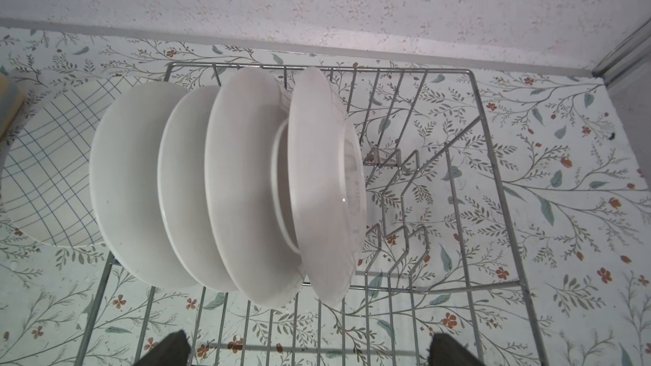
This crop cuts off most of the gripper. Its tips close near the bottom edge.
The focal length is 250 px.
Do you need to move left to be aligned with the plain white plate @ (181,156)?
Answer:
yes
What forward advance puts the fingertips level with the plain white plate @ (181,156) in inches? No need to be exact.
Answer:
4 inches
